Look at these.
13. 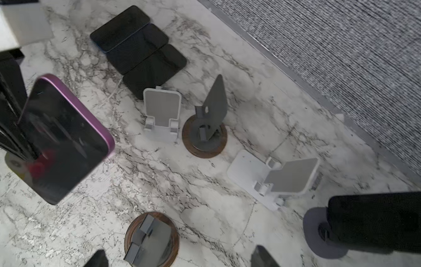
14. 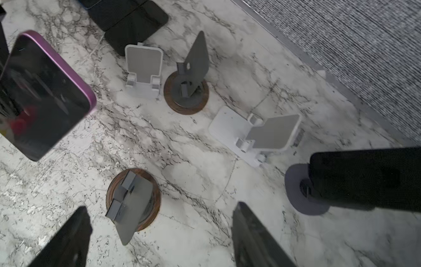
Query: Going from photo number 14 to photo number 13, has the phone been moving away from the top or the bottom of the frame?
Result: the top
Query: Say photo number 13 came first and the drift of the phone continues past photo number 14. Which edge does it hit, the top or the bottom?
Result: the top
